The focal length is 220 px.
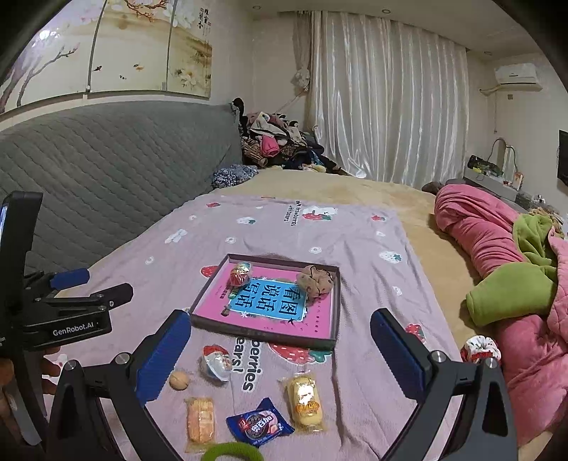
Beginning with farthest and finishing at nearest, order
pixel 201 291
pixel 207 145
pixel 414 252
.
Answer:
pixel 207 145 > pixel 414 252 > pixel 201 291

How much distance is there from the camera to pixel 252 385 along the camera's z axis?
30.7 centimetres

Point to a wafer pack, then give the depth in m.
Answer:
(201, 420), 0.221 m

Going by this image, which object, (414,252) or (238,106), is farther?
(238,106)

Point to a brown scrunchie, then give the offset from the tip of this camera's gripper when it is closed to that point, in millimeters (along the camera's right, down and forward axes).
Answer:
(316, 282), offset (72, 37, 334)

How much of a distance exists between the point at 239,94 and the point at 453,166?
2.90 meters

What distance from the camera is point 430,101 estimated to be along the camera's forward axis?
5.855 feet

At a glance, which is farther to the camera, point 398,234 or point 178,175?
point 178,175

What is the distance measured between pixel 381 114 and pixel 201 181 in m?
2.19

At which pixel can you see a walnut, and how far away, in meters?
[179,380], 0.285 meters

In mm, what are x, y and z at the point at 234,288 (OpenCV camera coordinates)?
(-118, 99, 525)

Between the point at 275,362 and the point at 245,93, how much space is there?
2758 millimetres

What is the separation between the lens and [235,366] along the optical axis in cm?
34.2

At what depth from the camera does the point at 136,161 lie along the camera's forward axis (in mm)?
739

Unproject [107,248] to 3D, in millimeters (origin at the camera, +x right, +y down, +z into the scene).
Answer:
(-659, 1, 627)

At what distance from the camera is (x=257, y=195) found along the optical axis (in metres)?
1.10

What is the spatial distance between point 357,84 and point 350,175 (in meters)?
1.16

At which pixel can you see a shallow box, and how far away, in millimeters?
[266,333], 385 millimeters

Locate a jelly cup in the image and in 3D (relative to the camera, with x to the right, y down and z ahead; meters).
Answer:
(214,362), at (-0.108, 0.182, 0.302)

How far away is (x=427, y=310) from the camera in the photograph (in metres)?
0.43

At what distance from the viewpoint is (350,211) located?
36.67 inches

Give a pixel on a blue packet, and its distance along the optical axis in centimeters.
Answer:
[259,425], 22.6 centimeters

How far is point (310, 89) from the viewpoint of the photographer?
6.960 feet
